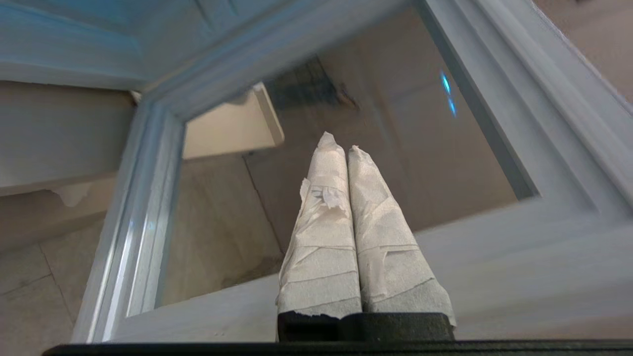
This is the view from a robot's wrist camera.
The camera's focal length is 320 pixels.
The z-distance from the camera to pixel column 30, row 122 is 33.3 centimetres.
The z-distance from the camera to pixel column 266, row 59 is 41.3 centimetres.
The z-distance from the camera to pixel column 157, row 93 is 45.9 centimetres.
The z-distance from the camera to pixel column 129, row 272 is 35.7 centimetres.
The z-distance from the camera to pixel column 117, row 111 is 44.0 centimetres.
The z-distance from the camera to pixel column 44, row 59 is 31.6 centimetres.
